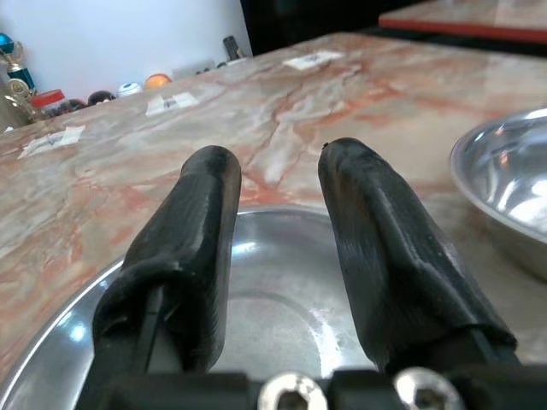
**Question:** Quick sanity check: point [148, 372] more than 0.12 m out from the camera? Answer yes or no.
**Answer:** no

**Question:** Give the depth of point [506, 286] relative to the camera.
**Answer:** 0.160 m

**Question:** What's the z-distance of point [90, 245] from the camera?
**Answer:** 0.284 m

